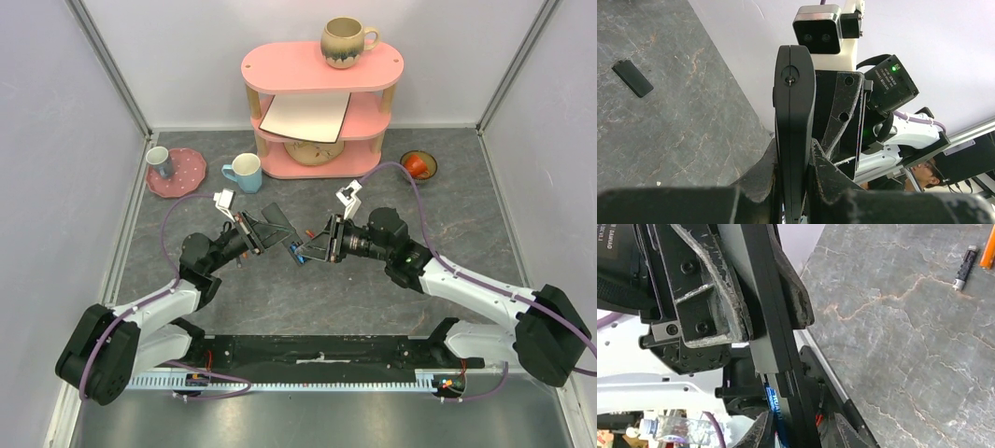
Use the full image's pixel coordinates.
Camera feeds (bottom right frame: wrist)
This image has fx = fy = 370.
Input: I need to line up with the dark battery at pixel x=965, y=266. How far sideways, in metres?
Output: right 0.158 m
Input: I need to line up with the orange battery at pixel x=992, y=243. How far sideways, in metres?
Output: right 0.172 m
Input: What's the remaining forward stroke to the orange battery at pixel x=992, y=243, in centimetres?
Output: 21.5 cm
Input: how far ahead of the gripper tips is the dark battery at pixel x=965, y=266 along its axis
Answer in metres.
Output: 0.219 m
